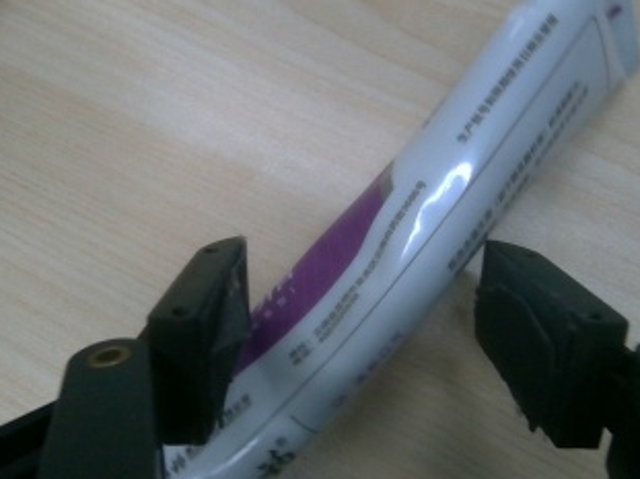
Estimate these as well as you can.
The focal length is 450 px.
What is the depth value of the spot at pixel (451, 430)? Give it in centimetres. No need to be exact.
11 centimetres

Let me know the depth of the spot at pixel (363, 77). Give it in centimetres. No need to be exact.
13 centimetres

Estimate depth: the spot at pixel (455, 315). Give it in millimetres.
119 millimetres

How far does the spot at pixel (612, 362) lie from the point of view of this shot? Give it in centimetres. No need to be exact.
7 centimetres

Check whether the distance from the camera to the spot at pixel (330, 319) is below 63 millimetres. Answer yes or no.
No

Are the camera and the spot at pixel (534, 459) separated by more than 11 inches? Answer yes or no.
No

